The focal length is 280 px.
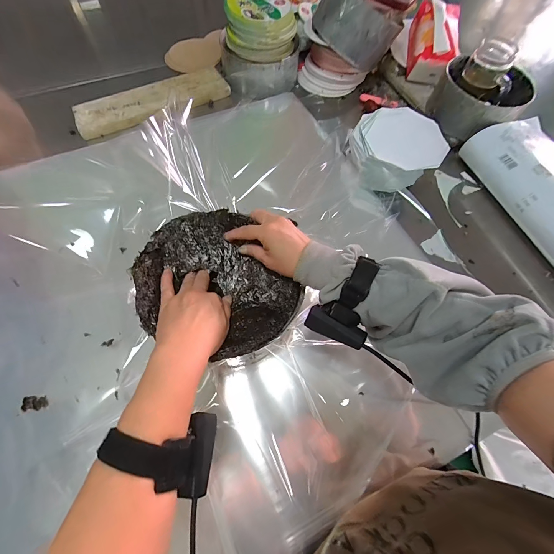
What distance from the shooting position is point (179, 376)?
0.246 metres

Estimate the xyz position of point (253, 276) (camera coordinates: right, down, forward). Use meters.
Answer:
(-0.031, 0.000, 0.368)

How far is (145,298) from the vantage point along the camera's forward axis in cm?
31.9

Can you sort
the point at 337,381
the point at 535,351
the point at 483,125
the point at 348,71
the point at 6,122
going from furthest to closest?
the point at 6,122 > the point at 348,71 > the point at 483,125 > the point at 337,381 > the point at 535,351

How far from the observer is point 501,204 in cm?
56.0

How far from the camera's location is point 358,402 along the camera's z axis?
1.609 ft

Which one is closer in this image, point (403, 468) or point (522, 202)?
point (403, 468)

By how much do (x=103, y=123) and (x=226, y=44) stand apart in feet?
1.059

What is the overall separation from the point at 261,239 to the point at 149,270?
14.1 cm

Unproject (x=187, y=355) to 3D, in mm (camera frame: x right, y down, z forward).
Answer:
(-82, 73, 258)

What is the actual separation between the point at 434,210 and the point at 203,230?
480 mm

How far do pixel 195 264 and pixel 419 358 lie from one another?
27.5 centimetres

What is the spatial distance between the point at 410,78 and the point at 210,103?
1.596ft

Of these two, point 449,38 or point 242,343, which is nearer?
point 242,343

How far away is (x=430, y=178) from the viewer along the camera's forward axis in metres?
0.595

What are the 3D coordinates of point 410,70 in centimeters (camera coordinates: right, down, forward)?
(31.6, -49.0, 66.4)

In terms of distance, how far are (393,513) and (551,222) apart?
1.818 ft

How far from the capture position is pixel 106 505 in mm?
194

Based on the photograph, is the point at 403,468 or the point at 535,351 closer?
the point at 535,351

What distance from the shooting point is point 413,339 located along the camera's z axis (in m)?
0.281

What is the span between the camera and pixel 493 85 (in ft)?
1.831

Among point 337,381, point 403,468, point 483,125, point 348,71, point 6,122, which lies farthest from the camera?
point 6,122

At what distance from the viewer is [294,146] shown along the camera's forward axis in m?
0.728
